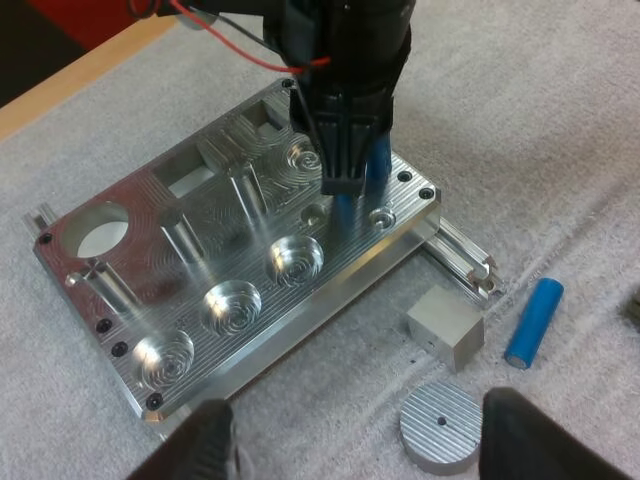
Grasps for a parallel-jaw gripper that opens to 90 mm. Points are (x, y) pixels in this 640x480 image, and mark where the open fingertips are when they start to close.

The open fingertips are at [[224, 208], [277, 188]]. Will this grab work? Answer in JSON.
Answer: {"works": true}

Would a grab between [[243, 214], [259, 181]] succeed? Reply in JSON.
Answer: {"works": true}

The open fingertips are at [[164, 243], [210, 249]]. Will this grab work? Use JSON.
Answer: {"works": true}

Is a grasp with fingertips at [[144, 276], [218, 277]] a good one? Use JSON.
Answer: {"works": false, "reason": "misses"}

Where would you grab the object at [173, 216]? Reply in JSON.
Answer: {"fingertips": [[161, 259], [212, 230]]}

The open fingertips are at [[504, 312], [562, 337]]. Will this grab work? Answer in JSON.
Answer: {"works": true}

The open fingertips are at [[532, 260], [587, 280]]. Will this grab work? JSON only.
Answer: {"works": false, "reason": "misses"}

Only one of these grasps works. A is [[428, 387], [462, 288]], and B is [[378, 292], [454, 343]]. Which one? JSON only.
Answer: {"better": "A", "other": "finger_hits_object"}

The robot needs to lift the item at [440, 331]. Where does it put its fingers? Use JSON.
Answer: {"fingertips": [[406, 304], [486, 366]]}

